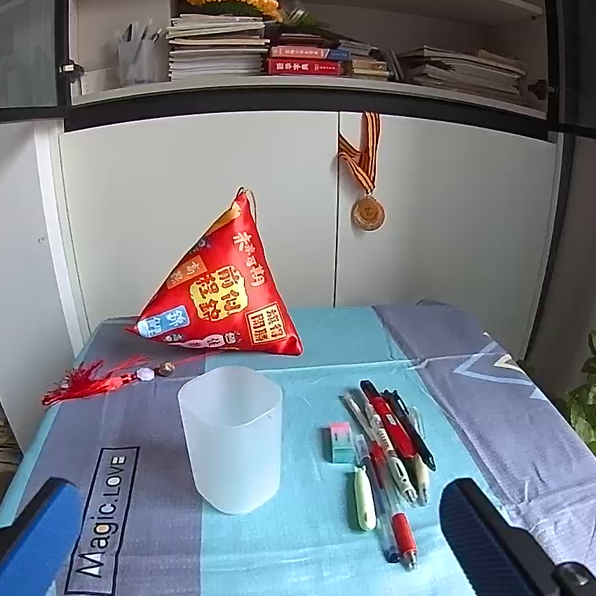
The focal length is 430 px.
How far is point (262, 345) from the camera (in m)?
0.522
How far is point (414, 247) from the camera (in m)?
0.823
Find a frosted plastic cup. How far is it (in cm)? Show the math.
Position in the image: (231, 409)
Opposite edges: (229, 366), (229, 513)
Span in pixels = 513 - 366 = 147 px
Actual span: about 11.7 cm
Depth = focal length * actual span / span in pixels = 430 * 11.7 / 147 = 34.2 cm
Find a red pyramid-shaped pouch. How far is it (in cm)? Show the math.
Position in the image: (219, 298)
Opposite edges: (141, 315), (270, 271)
Span in pixels = sqrt((270 - 141)^2 + (315 - 271)^2) = 136 px
Actual span: about 16.0 cm
Depth = focal length * actual span / span in pixels = 430 * 16.0 / 136 = 50.6 cm
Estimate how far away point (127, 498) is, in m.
0.338
